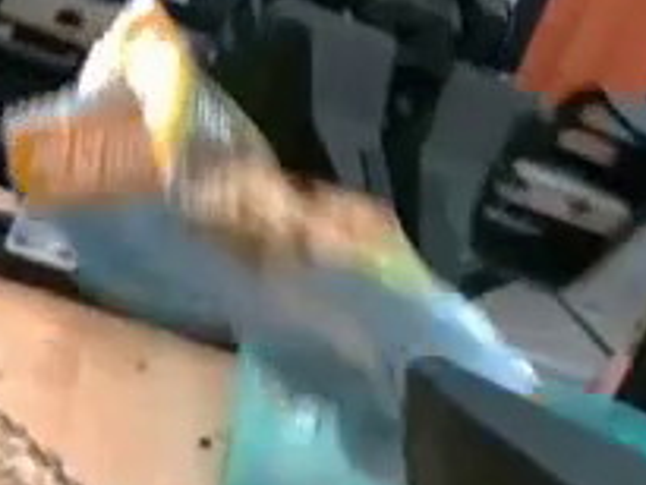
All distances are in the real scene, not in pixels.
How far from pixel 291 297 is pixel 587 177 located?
15.2 cm

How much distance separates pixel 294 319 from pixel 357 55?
8.5 cm

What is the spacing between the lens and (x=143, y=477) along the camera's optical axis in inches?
19.79

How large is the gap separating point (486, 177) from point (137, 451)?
33.1cm

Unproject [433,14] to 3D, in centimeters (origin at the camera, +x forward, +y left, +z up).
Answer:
(24.6, -2.4, 5.3)

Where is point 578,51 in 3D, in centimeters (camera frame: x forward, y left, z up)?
(444.1, -99.6, 77.6)

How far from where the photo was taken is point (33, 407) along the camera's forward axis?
0.518m

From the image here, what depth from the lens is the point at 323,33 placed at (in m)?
0.221

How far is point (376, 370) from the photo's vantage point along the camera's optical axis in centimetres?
16.3

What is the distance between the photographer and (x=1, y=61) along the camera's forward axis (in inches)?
8.93

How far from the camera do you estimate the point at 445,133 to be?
23.7 cm

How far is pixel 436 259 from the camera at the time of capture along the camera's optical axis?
22.3cm

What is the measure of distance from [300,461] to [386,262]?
0.345 metres

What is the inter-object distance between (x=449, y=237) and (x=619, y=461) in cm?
14.2

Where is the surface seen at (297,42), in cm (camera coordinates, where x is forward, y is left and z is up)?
(22.0, 0.6, 4.2)

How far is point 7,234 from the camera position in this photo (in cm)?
68.0

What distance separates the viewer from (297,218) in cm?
15.6
